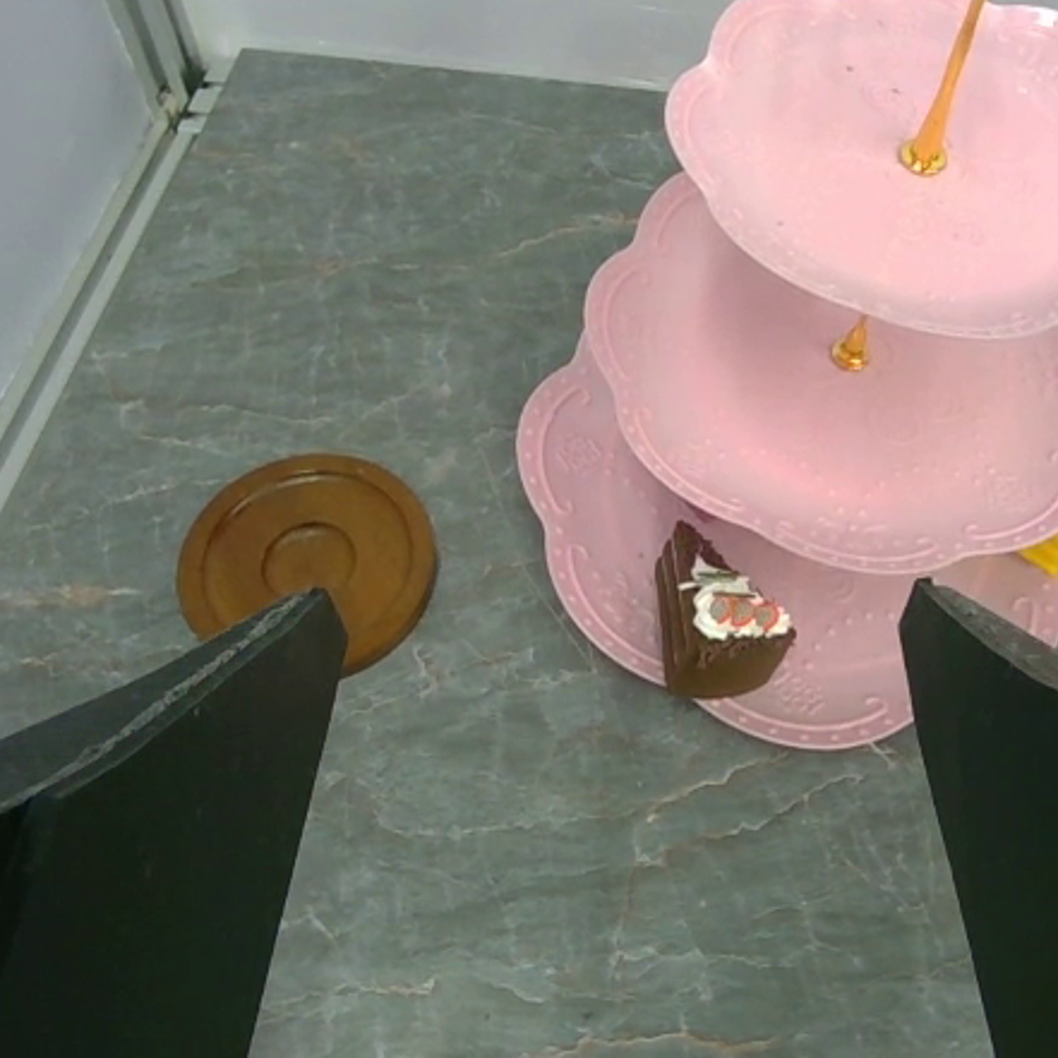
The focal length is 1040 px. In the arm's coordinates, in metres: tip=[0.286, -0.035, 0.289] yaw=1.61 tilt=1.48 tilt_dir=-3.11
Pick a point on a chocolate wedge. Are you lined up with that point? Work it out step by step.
Chocolate wedge: at (725, 627)
Where the gripper would land, going straight down: (586, 964)
Offset right in the image ≈ 0.049 m
Offset up in the image ≈ 0.113 m
Image right, in the arm's axes = (cos(yaw), sin(yaw)) = (cos(1.61), sin(1.61)) = (-0.039, 0.999)
Image up, in the arm's axes = (-sin(yaw), cos(yaw)) = (-0.999, -0.039)
Move = offset right · image right + offset up · image up = 0.049 · (-0.039, 0.999) + 0.113 · (-0.999, -0.039) = (-0.115, 0.045) m
Goal = tip + move = (0.286, -0.035) + (-0.115, 0.045) = (0.171, 0.010) m
Distance to move = √((-0.115)² + 0.045²) = 0.123 m
Lined up (within 0.02 m)? 0.123 ≥ 0.02, so no
